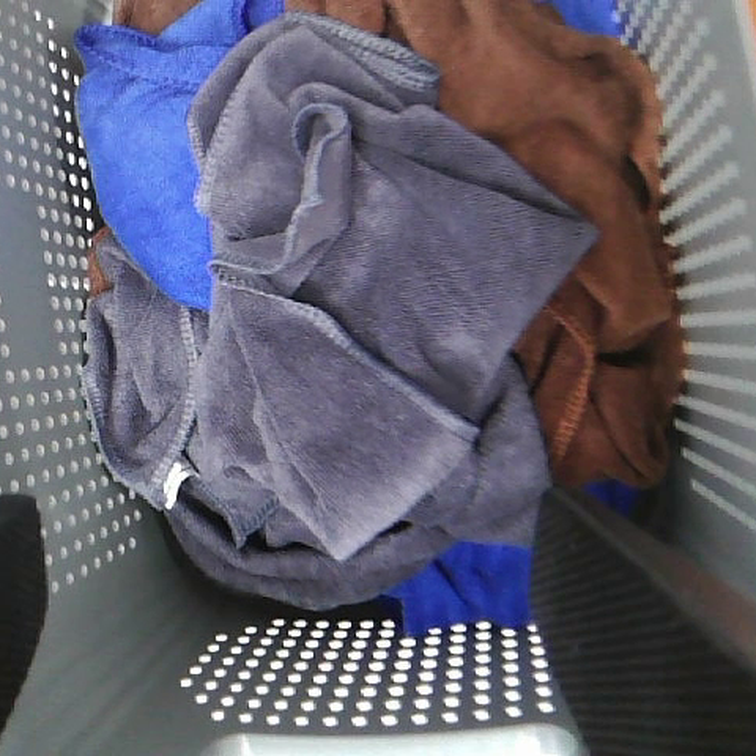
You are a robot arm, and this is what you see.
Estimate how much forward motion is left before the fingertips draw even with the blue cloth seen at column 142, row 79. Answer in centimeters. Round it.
About 25 cm, forward only.
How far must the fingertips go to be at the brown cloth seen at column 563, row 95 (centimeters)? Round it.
The gap is 22 cm.
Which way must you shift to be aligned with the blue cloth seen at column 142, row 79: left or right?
For the blue cloth seen at column 142, row 79, it's left.
